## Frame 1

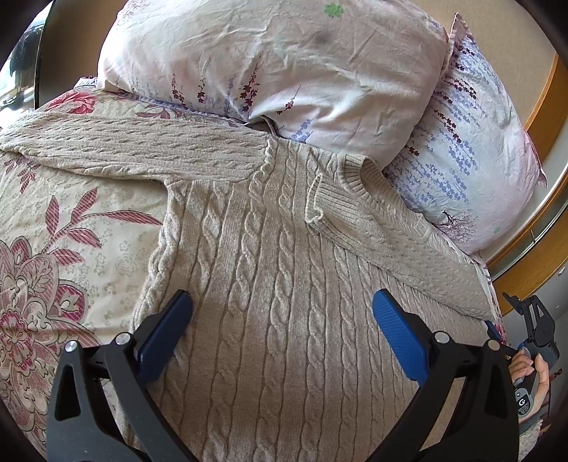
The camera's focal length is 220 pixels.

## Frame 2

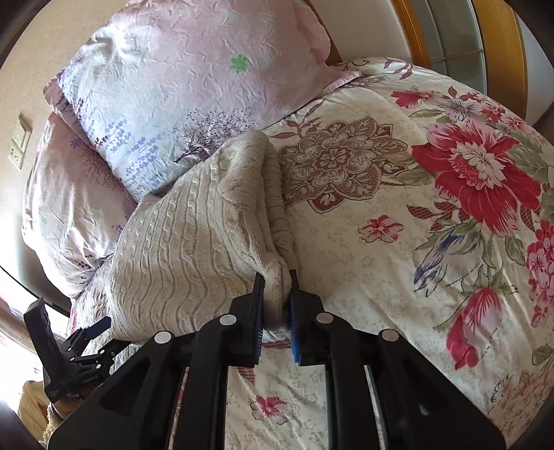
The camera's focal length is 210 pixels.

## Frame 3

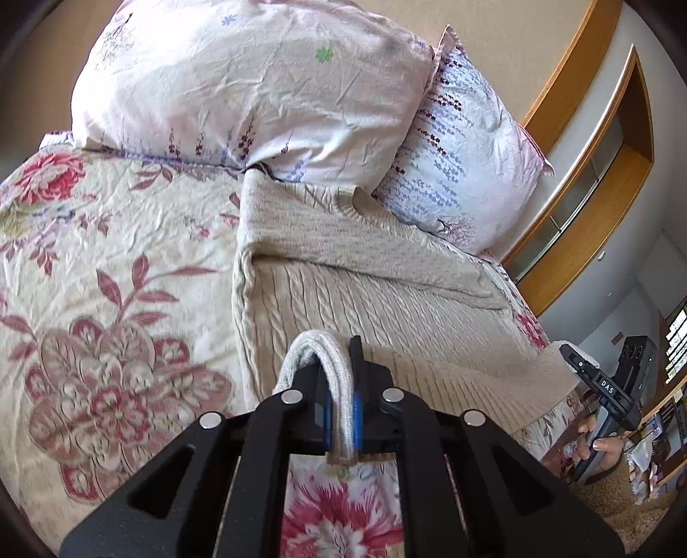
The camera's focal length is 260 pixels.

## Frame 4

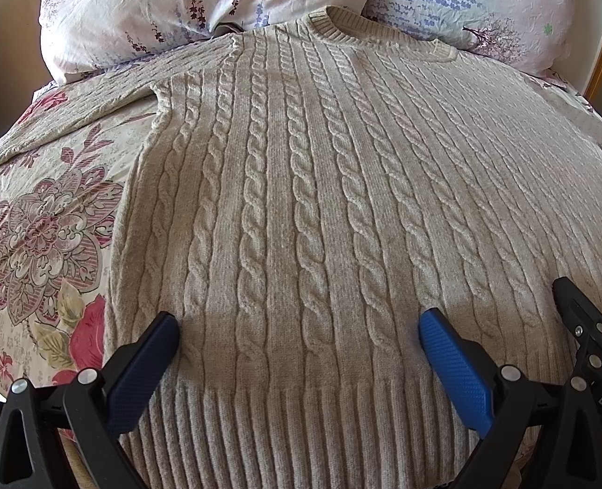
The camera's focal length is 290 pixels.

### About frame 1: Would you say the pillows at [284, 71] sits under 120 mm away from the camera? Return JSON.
{"value": false}

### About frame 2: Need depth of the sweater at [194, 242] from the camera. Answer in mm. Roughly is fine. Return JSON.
{"value_mm": 153}

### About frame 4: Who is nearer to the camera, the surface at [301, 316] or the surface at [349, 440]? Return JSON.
{"value": "surface at [349, 440]"}

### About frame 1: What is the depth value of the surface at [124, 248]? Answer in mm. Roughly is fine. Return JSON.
{"value_mm": 110}

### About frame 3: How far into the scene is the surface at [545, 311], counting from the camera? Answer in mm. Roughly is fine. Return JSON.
{"value_mm": 1448}

